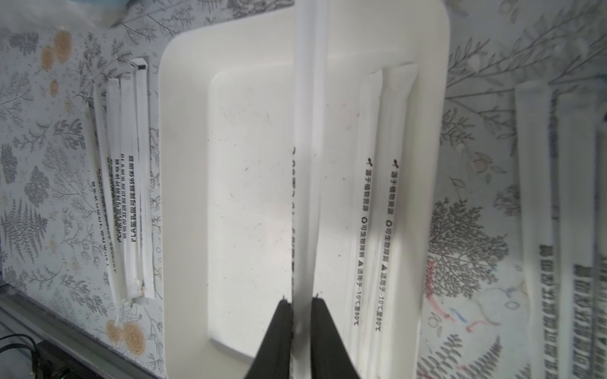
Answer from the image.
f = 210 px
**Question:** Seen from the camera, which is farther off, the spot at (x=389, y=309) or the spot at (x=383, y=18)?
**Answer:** the spot at (x=389, y=309)

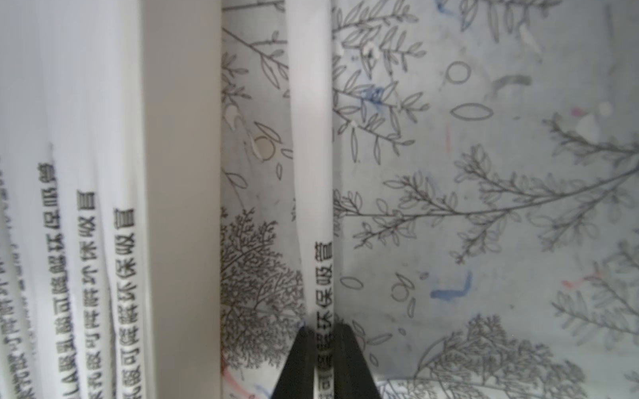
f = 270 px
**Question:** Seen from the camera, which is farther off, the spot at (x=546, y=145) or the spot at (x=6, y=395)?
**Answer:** the spot at (x=6, y=395)

